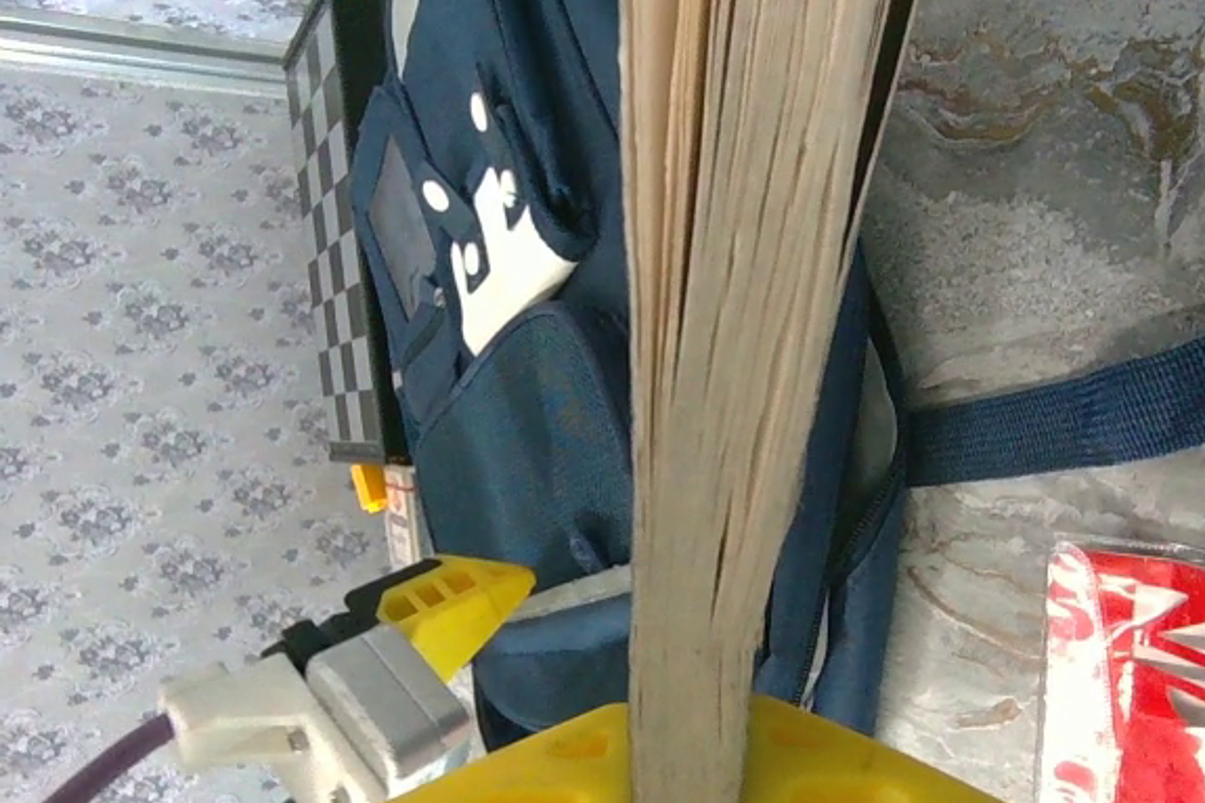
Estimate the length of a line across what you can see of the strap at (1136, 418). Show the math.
True size ≈ 2.4 cm
Edges: (1120, 364), (1148, 456)
Size in pixels = √((1148 - 1120)² + (456 - 364)²) = 96 px
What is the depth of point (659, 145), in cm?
6.4
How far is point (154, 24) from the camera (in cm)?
72.0
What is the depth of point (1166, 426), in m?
0.19
